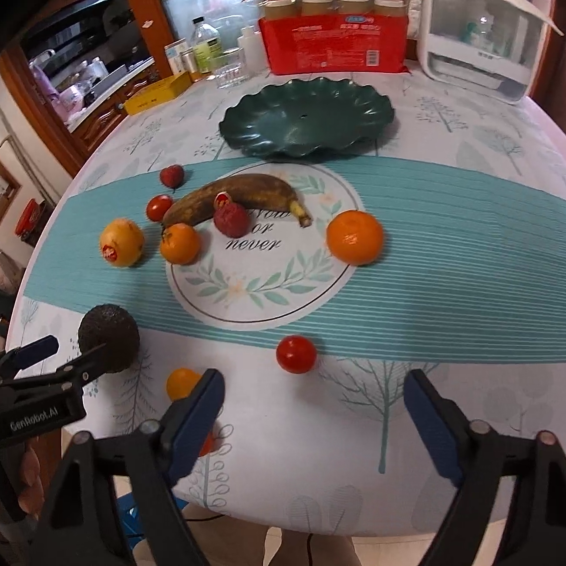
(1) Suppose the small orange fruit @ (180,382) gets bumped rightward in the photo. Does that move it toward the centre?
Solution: yes
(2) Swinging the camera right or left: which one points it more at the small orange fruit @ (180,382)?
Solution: left
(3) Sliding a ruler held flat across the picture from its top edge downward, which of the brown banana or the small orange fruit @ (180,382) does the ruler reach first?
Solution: the brown banana
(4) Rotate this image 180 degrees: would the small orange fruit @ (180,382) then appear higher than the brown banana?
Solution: yes
